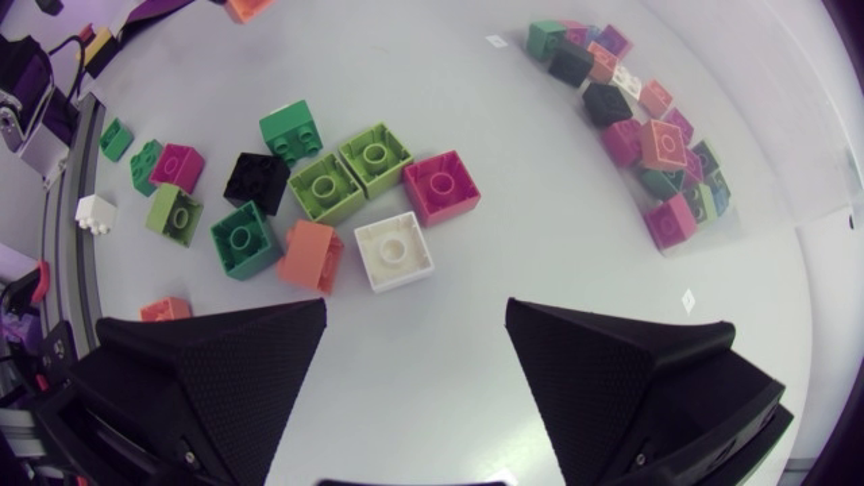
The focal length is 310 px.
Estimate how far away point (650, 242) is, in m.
0.184
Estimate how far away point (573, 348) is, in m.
0.063
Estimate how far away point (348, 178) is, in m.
0.163
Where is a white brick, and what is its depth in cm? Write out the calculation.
Pixel: (393, 253)
Opposite edges: (384, 220), (405, 284)
Span in the image = sqrt((405 - 384)**2 + (284 - 220)**2) = 67 px
True span ~ 3.4 cm
Distance = focal length * true span / span in the image = 310 * 3.4 / 67 = 15.7 cm
